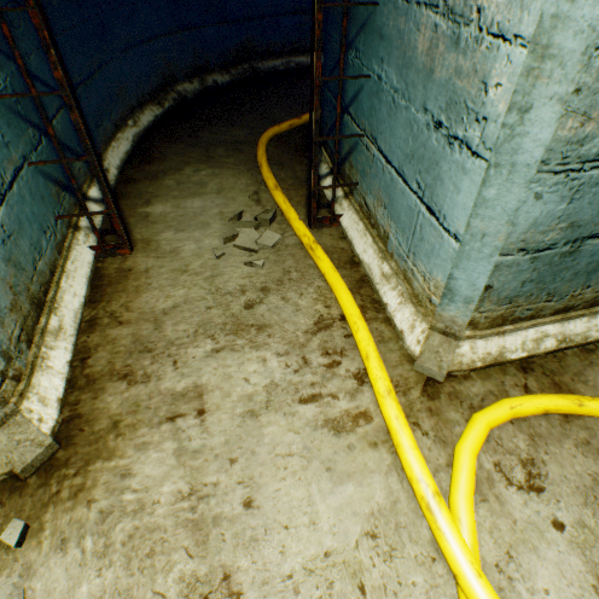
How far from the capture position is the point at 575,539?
1294mm

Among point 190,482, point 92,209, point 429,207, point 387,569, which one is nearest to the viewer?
point 387,569

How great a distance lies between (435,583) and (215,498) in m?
0.77

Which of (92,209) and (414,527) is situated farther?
(92,209)

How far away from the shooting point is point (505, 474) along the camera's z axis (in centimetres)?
145

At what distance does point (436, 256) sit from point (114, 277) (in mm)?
1738

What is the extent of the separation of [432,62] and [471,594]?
175 centimetres

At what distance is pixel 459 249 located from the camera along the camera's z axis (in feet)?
4.71

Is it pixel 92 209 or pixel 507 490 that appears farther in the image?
pixel 92 209

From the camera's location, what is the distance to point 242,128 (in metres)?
3.72

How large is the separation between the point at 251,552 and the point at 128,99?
367 centimetres

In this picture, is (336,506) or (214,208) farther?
(214,208)

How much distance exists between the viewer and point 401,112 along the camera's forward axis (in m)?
1.68

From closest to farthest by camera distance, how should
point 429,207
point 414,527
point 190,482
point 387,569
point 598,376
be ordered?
point 387,569, point 414,527, point 190,482, point 429,207, point 598,376

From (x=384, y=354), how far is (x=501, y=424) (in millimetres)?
561

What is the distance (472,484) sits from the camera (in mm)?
1370

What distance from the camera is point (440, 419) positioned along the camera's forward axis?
5.25ft

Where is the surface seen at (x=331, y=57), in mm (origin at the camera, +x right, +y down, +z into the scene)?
(213, -1591, 2478)

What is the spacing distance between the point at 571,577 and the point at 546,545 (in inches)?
3.9

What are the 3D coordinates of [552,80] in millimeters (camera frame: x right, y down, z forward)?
(672, -582, 980)

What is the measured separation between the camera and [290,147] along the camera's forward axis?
11.2 ft

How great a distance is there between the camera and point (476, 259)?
56.0 inches

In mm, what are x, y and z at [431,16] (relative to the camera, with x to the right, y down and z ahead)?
(479, -1025, 1346)
